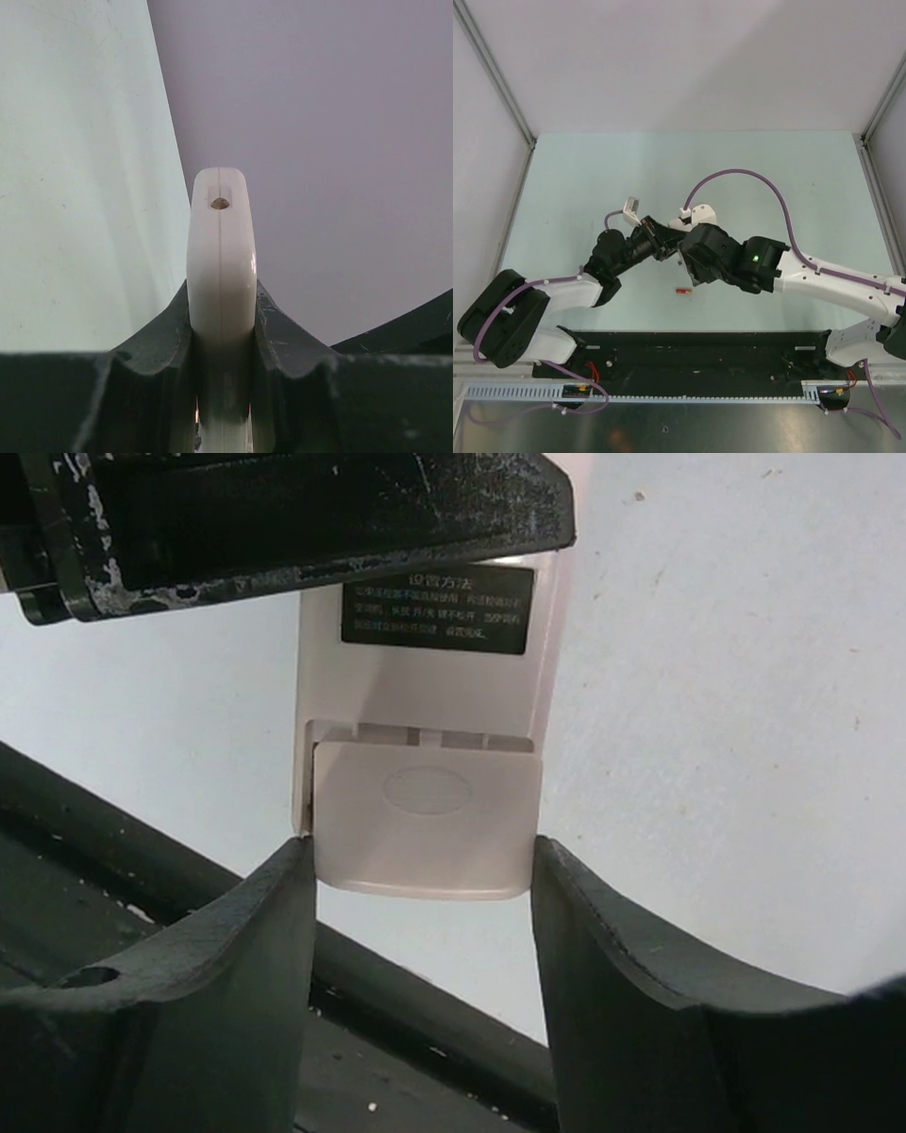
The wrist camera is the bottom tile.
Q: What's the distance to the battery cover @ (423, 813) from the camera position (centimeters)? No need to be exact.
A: 14
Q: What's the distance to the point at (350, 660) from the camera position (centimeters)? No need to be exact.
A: 13
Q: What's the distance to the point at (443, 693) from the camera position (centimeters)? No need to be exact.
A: 13
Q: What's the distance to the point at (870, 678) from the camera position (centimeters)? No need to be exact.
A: 31
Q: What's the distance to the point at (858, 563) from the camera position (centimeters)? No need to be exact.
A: 30
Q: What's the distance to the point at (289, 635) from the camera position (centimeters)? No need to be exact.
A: 31
